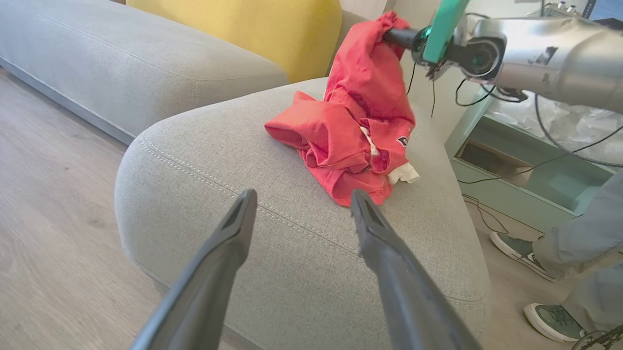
**the clothing at (350, 136) vs the yellow back cushion at (253, 29), which is further away**
The yellow back cushion.

**Estimate the camera's range to point (547, 226). Say it as you would aloud.**
One hundred eighteen centimetres.

**Point (451, 107) and point (152, 82): which one is nearer to the camera?**
Point (152, 82).

**Estimate the distance from the camera to point (478, 183). Say it as you would aloud.**
One hundred twenty-five centimetres.

**Check whether the distance from the camera to point (317, 61) is below 200 centimetres. (yes/no)**
Yes.

**What's the additional depth of point (112, 170) compared with point (99, 309)? Say it as you would aloud.**
Twenty-nine centimetres.

**Can you measure the yellow back cushion at (253, 29) to the clothing at (350, 136)? Say it as you would aloud.**
Ninety-three centimetres.

**Using depth, how far is point (152, 82) from point (547, 226)? Say it as you would aloud.**
One hundred eighty-two centimetres.

